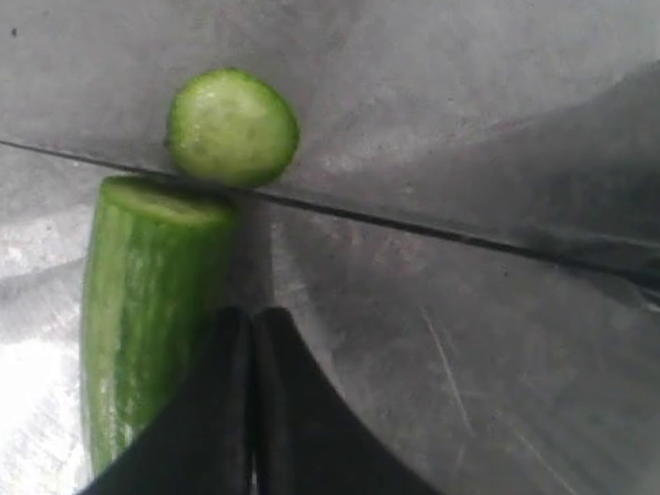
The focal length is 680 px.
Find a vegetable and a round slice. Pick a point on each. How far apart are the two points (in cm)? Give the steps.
Vegetable: pixel (160, 235), depth ≈ 10.7 cm
Round slice: pixel (235, 135), depth ≈ 12.0 cm
Offset across the image ≈ 2.0 cm
Depth offset = 12.0 - 10.7 = 1.3 cm
Straight-line distance = √(offset across the image² + depth offset²) = √(2.0² + 1.3²) = 2.4 cm
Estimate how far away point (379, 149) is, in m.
0.136
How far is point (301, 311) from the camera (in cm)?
13.5
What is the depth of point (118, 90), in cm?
13.3
